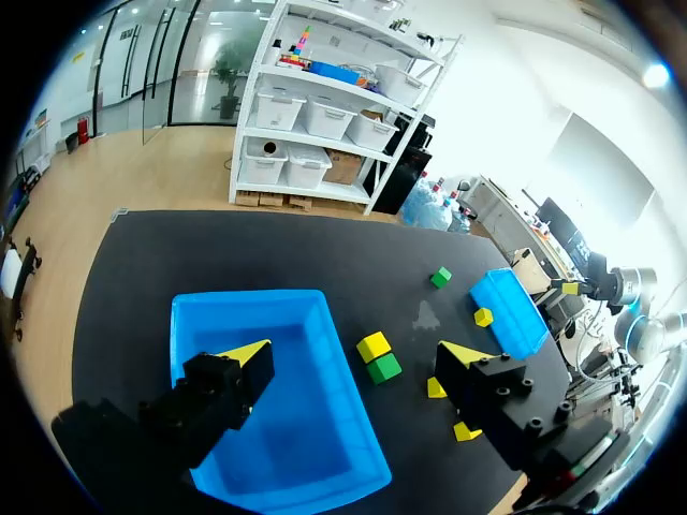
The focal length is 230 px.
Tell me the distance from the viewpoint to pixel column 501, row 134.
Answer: 212.5 cm
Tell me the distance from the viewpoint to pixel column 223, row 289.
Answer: 27.6 cm
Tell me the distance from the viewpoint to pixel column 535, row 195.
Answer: 253.0 cm
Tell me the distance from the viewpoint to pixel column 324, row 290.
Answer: 34.7 cm
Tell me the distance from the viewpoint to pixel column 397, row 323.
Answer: 35.8 cm
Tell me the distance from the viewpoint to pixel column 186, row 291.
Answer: 24.5 cm
